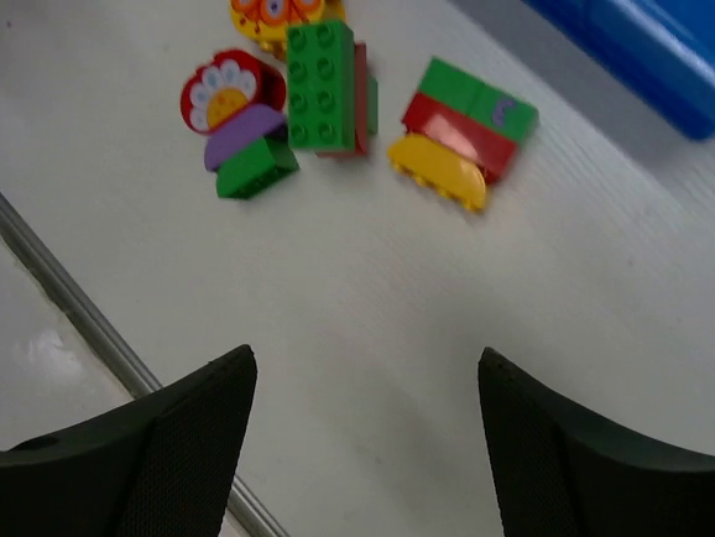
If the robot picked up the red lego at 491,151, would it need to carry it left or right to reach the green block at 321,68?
left
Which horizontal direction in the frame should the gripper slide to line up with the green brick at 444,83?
right
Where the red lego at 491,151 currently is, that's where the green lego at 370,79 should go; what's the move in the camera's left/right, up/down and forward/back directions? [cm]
6 cm right, 5 cm down, 3 cm back
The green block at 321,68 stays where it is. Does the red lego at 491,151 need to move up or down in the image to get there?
up
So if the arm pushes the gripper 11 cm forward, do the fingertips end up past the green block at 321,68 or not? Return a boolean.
false
